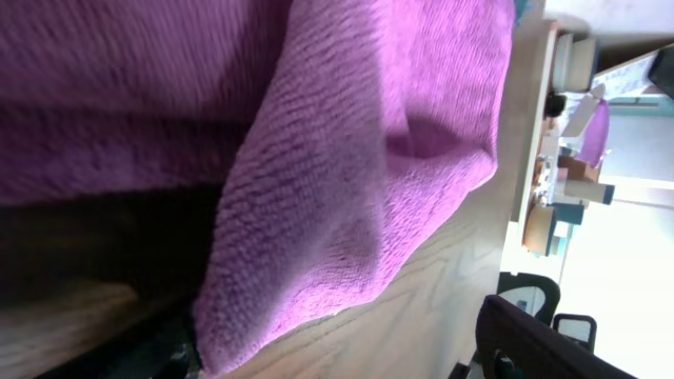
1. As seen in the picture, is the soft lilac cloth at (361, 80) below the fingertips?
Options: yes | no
no
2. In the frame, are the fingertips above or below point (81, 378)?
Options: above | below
above
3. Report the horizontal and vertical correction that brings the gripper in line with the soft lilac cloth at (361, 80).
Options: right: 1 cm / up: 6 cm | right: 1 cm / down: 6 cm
right: 1 cm / up: 6 cm
